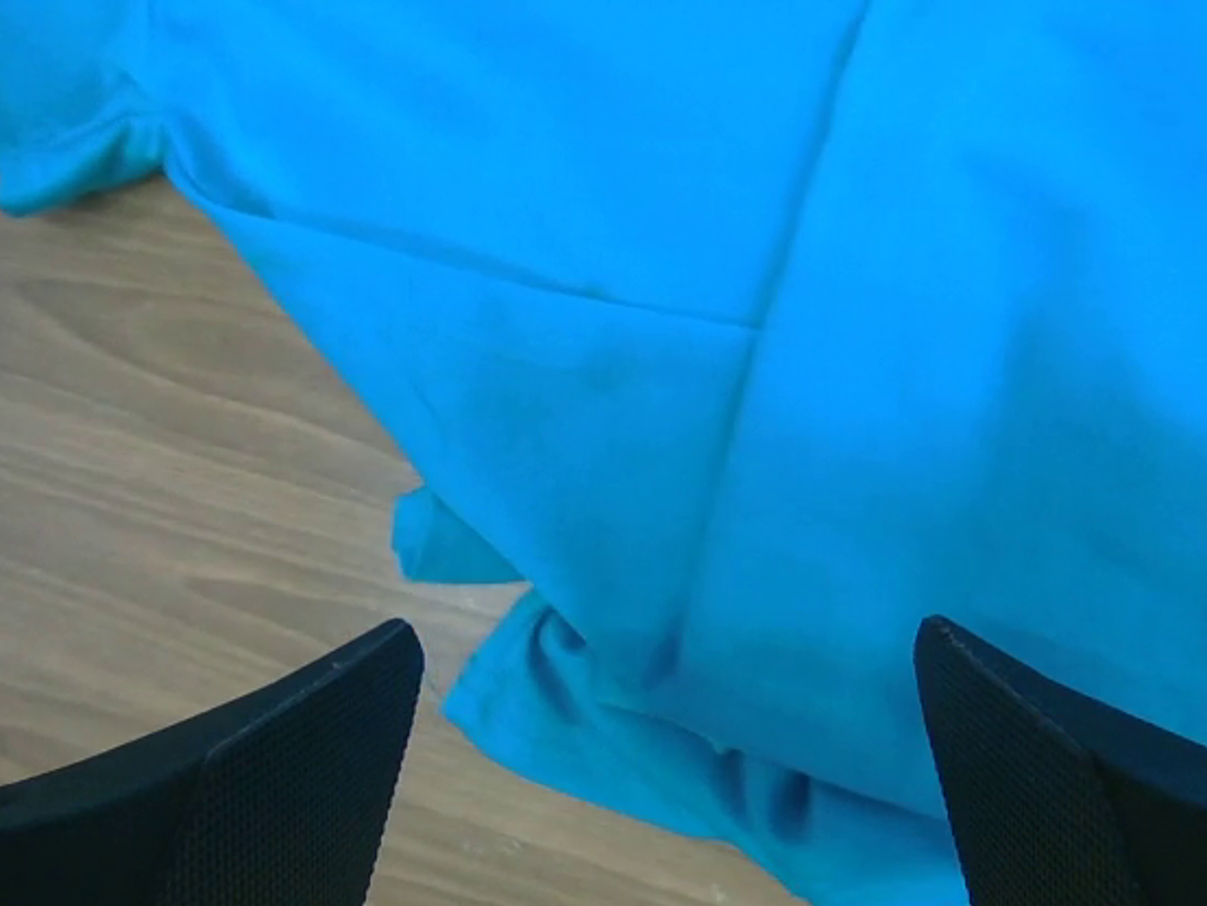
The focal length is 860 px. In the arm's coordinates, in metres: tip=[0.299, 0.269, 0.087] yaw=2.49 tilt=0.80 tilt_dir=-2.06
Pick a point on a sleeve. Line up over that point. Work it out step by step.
Sleeve: at (77, 129)
Going straight down, the gripper lands at: (705, 594)
Error right in the image ≈ -0.169 m
Error up in the image ≈ 0.120 m
Image right, in the arm's axes = (cos(yaw), sin(yaw)) = (cos(2.49), sin(2.49)) = (-0.795, 0.606)
Image up, in the arm's axes = (-sin(yaw), cos(yaw)) = (-0.606, -0.795)
Move = error right * image right + error up * image up = -0.169 * (-0.795, 0.606) + 0.120 * (-0.606, -0.795) = (0.062, -0.198) m
Goal = tip + move = (0.299, 0.269) + (0.062, -0.198) = (0.361, 0.071) m
Length of the move = sqrt(0.062^2 + (-0.198)^2) = 0.207 m
Lined up before the move (within 0.02 m)? 0.207 >= 0.02, so no
